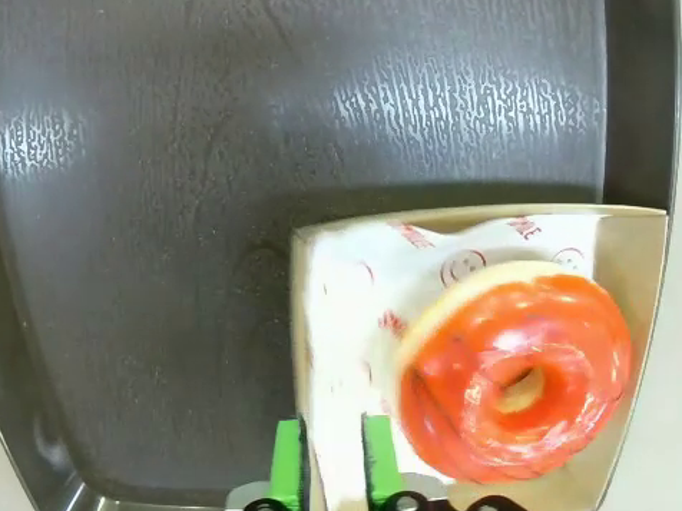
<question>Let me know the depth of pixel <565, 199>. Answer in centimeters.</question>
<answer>18.7 centimeters</answer>
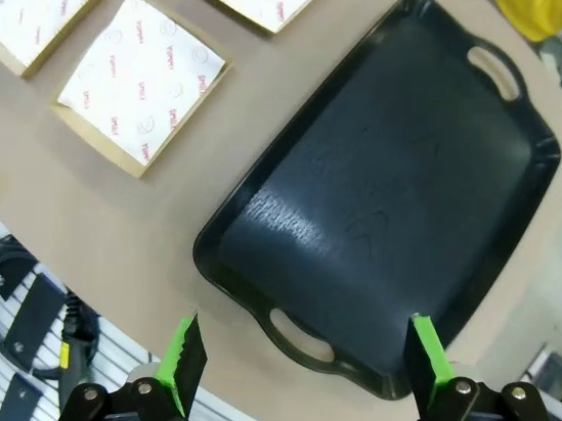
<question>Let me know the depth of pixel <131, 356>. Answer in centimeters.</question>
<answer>48.2 centimeters</answer>
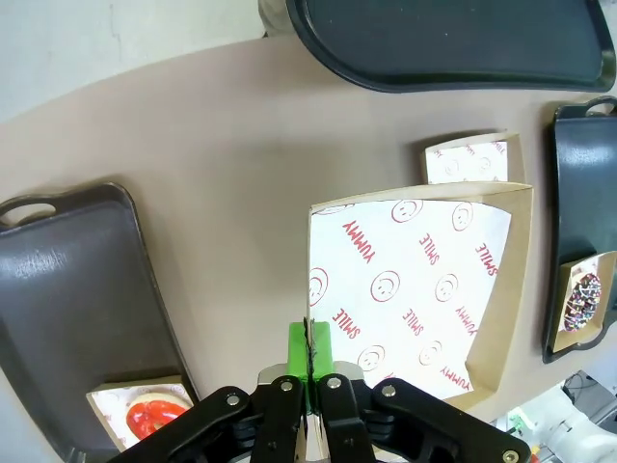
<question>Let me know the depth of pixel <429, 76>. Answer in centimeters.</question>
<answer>33.0 centimeters</answer>
